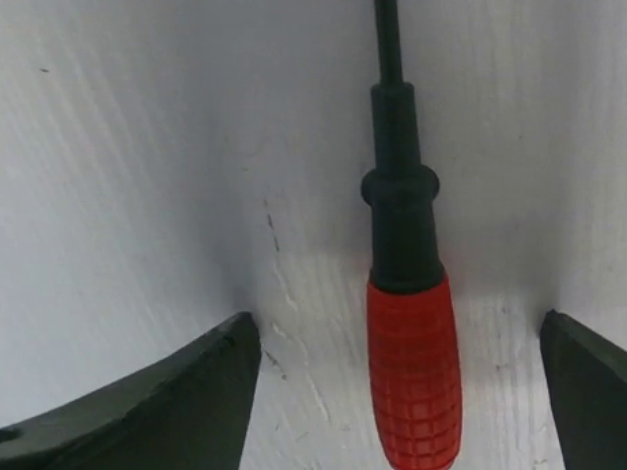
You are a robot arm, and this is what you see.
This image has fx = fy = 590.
> Is the screwdriver near (412, 378) less than 6 centimetres away from where the picture was taken? Yes or no?
no
> How far is it from the screwdriver near (412, 378) over to the surface at (506, 61)?
approximately 7.4 centimetres
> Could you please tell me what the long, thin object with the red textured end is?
It looks like a screwdriver with a red and dark handle.
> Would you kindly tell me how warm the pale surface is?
I'm sorry, but I can't tell the surface's temperature from a photo.
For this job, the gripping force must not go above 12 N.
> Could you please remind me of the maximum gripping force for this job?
12 N
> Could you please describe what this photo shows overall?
A slim item with a red, grid-textured end and a dark upper part lies on a pale, scuffed surface. Two dark, blurry gripper fingers reach in from the lower left and lower right, one on either side of it.
> Now find how far the surface at (444, 325) is from the surface at (267, 231).
approximately 4.7 centimetres
